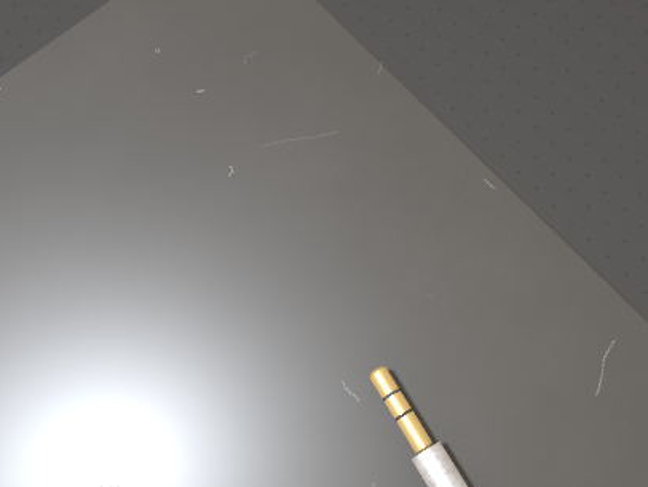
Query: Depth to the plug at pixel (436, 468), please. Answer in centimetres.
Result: 21.1 centimeters
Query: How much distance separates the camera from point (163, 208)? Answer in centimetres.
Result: 25.9 centimeters
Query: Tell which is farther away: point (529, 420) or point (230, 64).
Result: Point (230, 64)
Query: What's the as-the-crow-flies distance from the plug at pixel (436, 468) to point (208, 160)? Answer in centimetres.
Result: 13.6 centimeters
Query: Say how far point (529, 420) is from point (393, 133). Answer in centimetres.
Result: 11.4 centimeters
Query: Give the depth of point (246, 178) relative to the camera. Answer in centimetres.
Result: 26.0 centimeters
